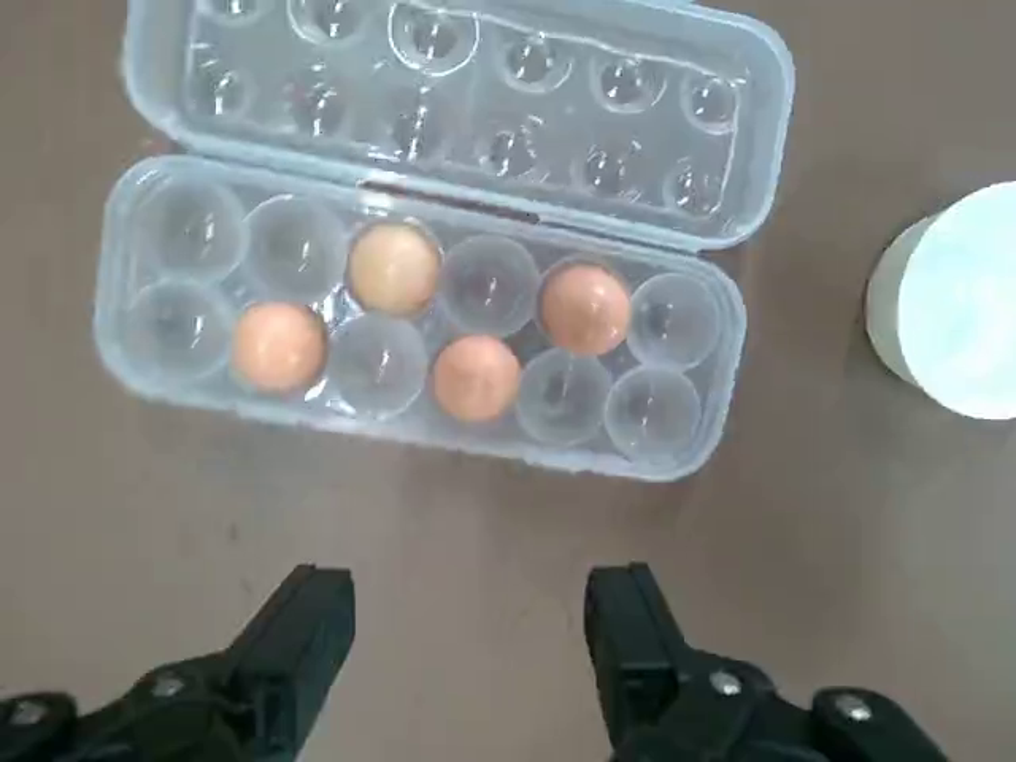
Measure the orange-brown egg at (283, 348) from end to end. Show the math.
Actual size ≈ 4.0 cm
Endpoints: (234, 348), (326, 348)
Size in pixels = 326 − 234 = 92 px
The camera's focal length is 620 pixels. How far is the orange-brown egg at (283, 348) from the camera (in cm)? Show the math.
Depth = focal length × actual size ÷ size in pixels = 620 × 4.0 ÷ 92 = 27.0 cm
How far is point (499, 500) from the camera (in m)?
0.34
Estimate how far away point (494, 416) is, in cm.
31.1
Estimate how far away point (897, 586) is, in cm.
37.4
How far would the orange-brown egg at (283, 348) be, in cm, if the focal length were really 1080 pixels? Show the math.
Depth = focal length × actual size ÷ size in pixels = 1080 × 4.0 ÷ 92 = 47.0 cm
